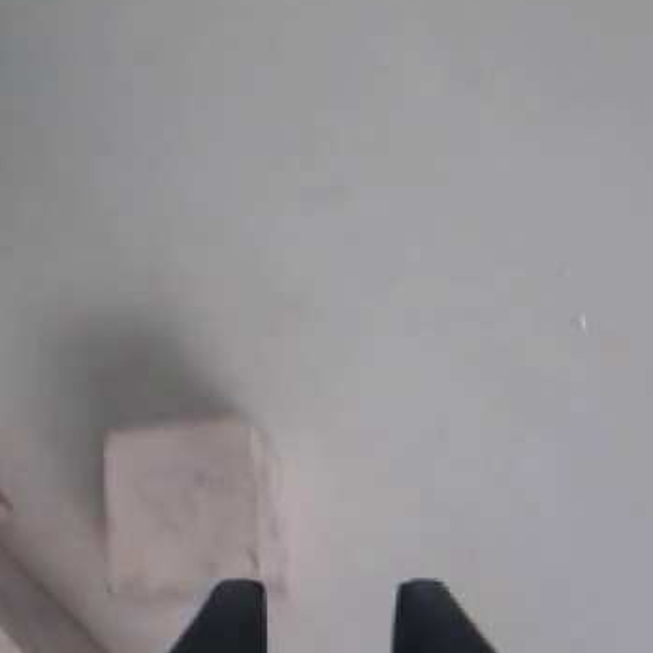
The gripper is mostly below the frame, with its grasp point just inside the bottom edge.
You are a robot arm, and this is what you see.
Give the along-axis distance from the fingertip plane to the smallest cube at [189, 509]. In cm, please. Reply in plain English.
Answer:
Still 10.4 cm.
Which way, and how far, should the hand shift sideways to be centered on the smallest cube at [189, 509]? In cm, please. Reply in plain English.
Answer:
That's 3.2 cm to the left.
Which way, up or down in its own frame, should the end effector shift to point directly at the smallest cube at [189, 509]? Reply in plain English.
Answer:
You'd move down.
